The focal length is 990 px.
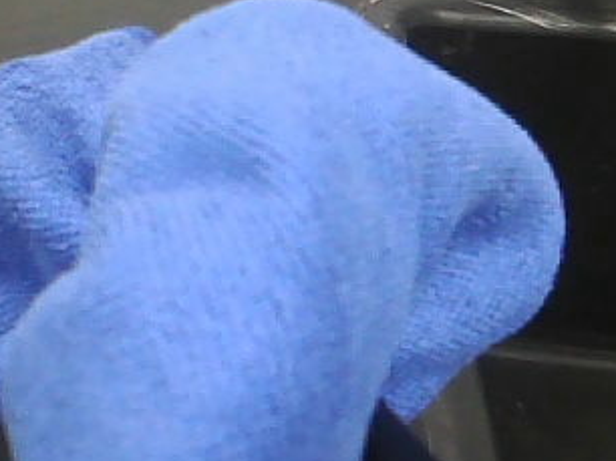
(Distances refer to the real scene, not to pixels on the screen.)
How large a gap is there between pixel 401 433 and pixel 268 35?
0.045 meters

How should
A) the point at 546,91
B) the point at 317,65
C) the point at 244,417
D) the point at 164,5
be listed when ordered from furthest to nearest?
1. the point at 546,91
2. the point at 164,5
3. the point at 317,65
4. the point at 244,417

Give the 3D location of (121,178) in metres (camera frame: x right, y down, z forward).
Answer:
(-0.018, -0.005, 0.095)

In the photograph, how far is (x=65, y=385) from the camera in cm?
8.5

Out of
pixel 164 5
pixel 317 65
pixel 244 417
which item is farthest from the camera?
pixel 164 5

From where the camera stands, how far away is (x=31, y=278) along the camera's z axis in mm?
121

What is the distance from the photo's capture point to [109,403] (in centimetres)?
8.3

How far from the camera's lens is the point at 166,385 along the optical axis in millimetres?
83

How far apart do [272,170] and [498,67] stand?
56.3cm

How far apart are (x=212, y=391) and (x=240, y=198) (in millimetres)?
19

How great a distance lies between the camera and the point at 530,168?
4.70 inches

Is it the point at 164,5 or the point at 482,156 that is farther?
the point at 164,5

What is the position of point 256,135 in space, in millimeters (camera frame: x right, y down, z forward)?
(-5, -9, 96)

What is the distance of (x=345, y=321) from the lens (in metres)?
0.092

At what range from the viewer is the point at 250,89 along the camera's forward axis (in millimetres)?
101

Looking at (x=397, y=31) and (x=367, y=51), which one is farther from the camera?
(x=397, y=31)

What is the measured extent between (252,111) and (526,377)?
0.701 metres

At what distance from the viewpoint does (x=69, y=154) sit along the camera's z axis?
118 millimetres

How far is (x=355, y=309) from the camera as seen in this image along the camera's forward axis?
0.094 meters

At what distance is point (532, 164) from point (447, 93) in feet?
0.041

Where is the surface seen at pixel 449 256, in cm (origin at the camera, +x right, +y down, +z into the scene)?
(1.7, 0.3, 12.1)

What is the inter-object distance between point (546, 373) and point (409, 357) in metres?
0.677

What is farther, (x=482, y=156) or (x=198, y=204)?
(x=482, y=156)
